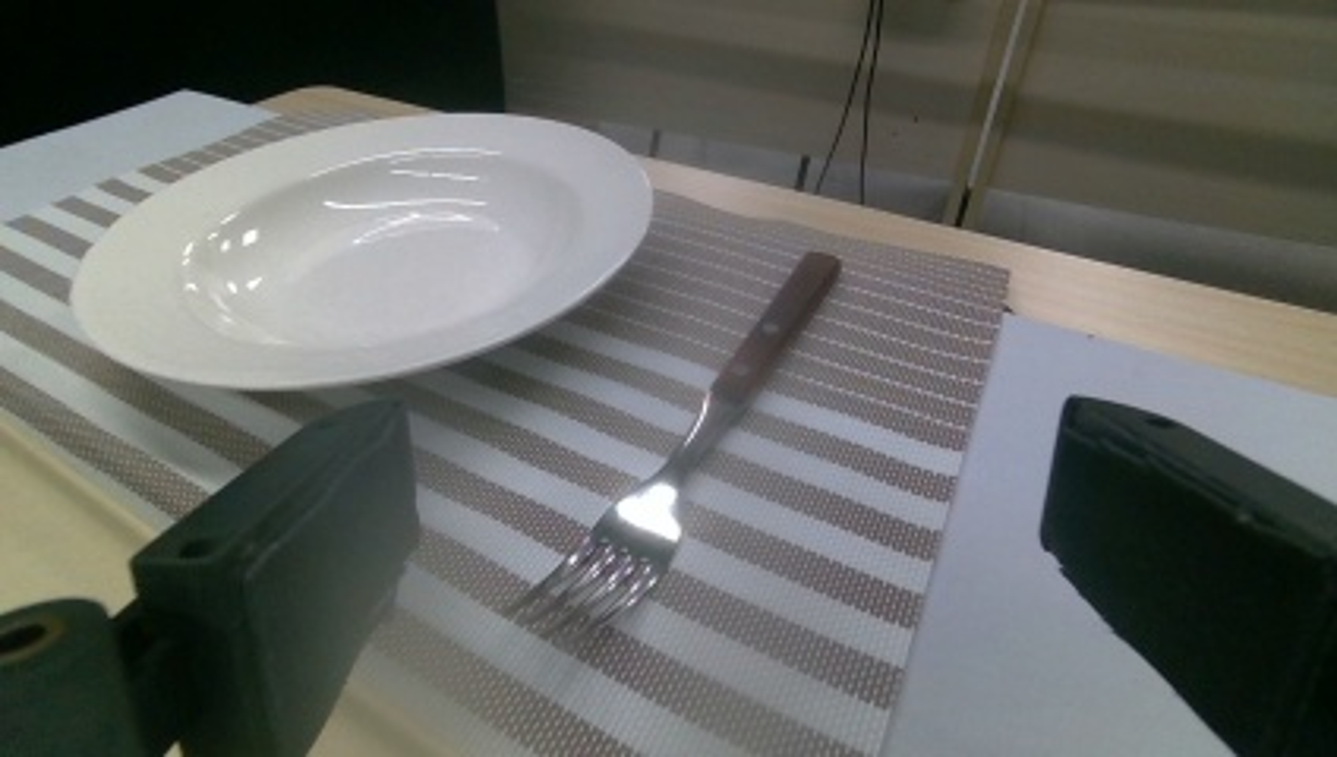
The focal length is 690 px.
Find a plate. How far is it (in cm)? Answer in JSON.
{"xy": [376, 244], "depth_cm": 31.0}
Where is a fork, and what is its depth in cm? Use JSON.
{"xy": [610, 572], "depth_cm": 18.4}
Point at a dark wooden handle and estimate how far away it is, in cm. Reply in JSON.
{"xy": [799, 294], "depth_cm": 26.8}
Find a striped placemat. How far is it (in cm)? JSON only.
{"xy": [748, 670], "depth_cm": 16.3}
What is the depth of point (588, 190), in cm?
29.4
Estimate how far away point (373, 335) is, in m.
0.255
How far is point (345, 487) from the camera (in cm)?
7.2
